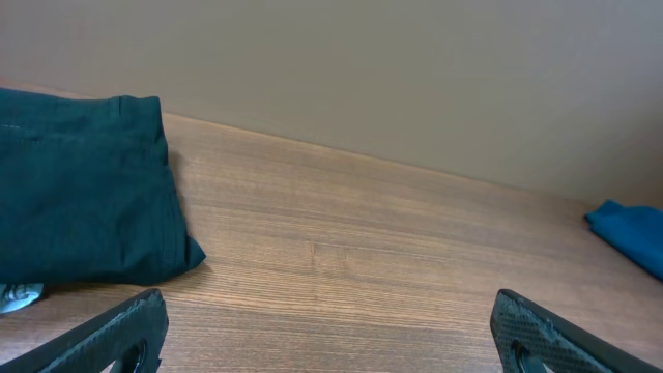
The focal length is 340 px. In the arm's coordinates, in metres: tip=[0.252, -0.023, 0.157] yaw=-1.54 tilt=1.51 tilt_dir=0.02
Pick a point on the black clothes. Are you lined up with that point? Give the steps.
Black clothes: at (84, 187)
Spot straight below the gripper: below the picture
Gap right in the picture ≈ -0.176 m
Gap up in the picture ≈ 0.167 m
Picture right, in the arm's axes = (cos(yaw), sin(yaw)) = (cos(-1.54), sin(-1.54)) = (0.031, -1.000)
Picture up, in the arm's axes = (-sin(yaw), cos(yaw)) = (1.000, 0.031)
Move = gap right × picture right + gap up × picture up = -0.176 × (0.031, -1.000) + 0.167 × (1.000, 0.031) = (0.162, 0.181) m
Goal = tip + move = (0.252, -0.023) + (0.162, 0.181) = (0.414, 0.158) m
Distance to move = √(0.162² + 0.181²) = 0.243 m
Lined up (within 0.02 m)? 0.243 ≥ 0.02, so no
